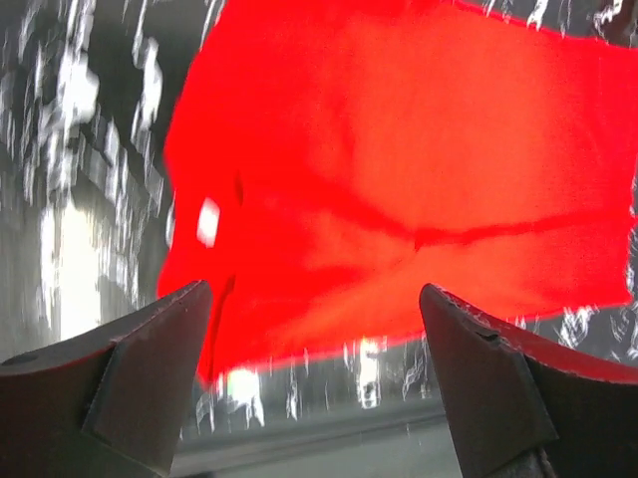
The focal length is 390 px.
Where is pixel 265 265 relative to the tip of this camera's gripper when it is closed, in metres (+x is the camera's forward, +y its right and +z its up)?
(0.208, -0.048, -0.002)

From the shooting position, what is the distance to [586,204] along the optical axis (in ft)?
1.680

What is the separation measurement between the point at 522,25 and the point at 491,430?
504mm

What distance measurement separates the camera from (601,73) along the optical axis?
1.640 ft

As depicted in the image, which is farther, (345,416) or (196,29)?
(345,416)

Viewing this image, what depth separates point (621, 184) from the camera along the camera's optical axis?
536 mm

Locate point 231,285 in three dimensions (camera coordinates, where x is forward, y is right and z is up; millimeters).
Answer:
(350, -80, -38)

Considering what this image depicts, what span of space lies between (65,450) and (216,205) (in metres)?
0.284

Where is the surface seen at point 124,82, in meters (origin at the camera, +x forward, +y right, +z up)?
(0.306, -0.156, 0.128)

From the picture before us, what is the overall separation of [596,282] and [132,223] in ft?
1.918

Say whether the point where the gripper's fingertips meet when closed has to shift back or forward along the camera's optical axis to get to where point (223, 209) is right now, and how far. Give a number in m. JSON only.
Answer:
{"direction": "forward", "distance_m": 0.191}

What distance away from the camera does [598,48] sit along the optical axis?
19.48 inches

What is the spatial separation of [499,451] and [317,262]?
29.1cm

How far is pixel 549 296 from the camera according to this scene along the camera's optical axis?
502 millimetres

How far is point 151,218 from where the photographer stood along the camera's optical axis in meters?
0.323

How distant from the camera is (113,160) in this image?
309 millimetres

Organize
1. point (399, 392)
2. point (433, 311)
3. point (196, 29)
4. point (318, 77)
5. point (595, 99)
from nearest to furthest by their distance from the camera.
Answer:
point (433, 311) → point (196, 29) → point (318, 77) → point (399, 392) → point (595, 99)

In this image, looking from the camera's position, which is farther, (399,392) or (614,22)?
(614,22)

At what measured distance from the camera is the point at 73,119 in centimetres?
29.6

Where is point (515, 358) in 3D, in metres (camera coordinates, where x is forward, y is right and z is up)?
(0.079, 0.040, -0.024)

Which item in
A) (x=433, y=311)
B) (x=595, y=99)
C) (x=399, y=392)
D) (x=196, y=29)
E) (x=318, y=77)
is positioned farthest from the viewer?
(x=595, y=99)

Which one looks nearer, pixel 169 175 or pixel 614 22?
pixel 169 175

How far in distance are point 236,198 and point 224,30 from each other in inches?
5.64

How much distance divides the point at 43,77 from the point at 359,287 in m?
0.316

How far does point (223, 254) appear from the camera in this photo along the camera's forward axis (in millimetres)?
344

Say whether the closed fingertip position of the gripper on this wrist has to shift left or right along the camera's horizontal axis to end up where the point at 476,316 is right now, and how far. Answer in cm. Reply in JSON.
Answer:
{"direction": "right", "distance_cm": 4.5}

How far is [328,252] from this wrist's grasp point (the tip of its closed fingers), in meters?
0.226
